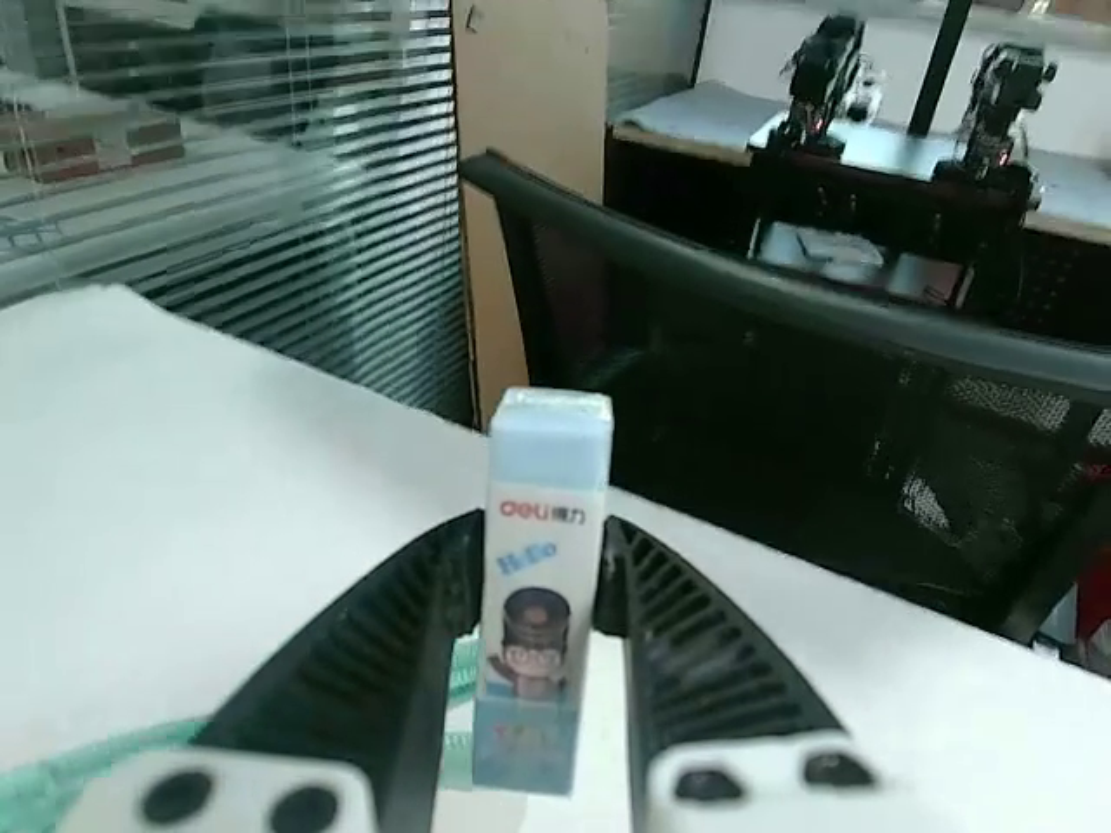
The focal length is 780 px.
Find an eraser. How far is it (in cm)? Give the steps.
Location: (549, 434)
Edge pixels: (485, 586), (593, 595)
Span in the image = sqrt((593 - 485)^2 + (595 - 586)^2) = 108 px
Actual span ≈ 1.8 cm
Depth = focal length * actual span / span in the image = 780 * 1.8 / 108 = 13.0 cm
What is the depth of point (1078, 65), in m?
1.611
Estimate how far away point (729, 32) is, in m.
1.974
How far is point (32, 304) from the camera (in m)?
0.645
